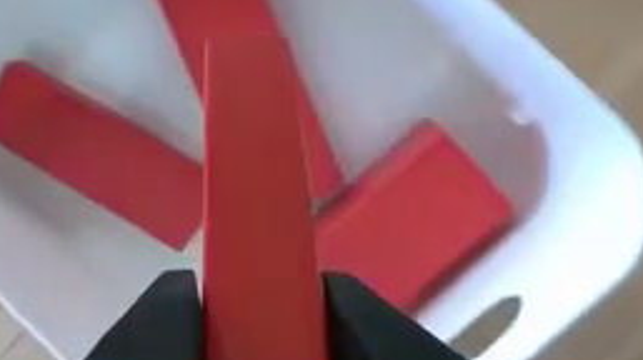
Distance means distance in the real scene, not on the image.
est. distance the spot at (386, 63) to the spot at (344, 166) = 1.3 inches
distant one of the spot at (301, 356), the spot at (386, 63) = the spot at (386, 63)
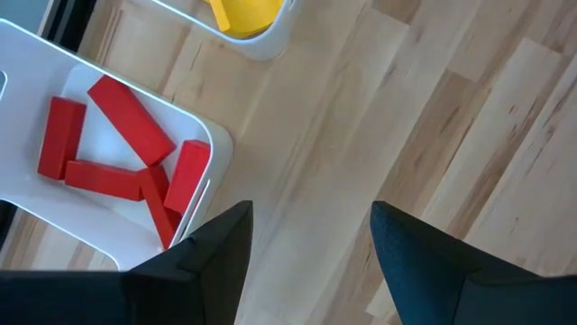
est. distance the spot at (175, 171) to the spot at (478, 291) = 9.4 inches
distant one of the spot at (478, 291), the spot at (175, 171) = the spot at (175, 171)
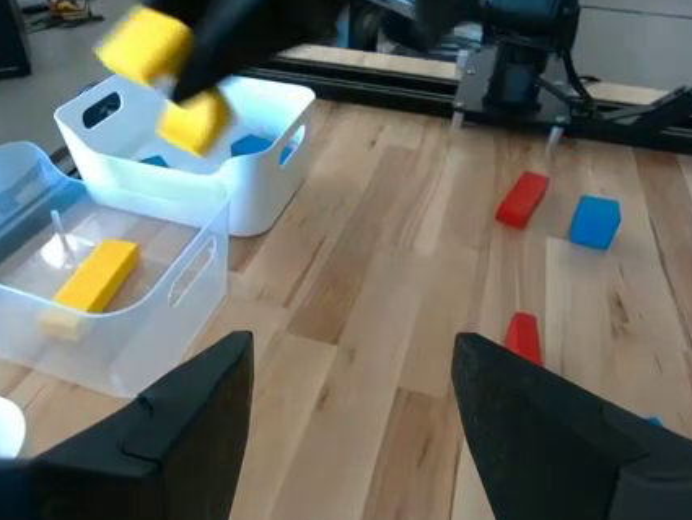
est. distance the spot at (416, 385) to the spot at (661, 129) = 17.1 inches
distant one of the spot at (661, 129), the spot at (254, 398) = the spot at (661, 129)
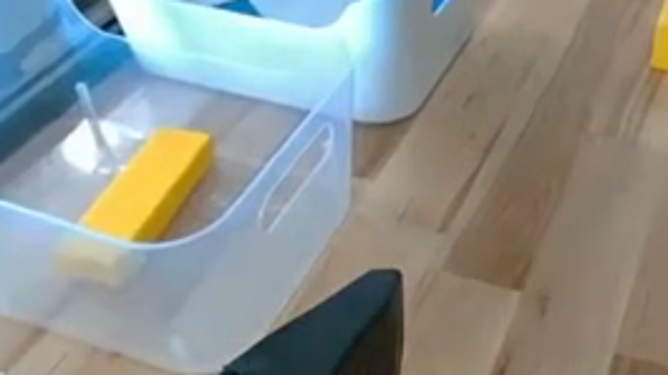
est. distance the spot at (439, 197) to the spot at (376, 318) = 12.2 inches
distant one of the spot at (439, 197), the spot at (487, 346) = the spot at (439, 197)
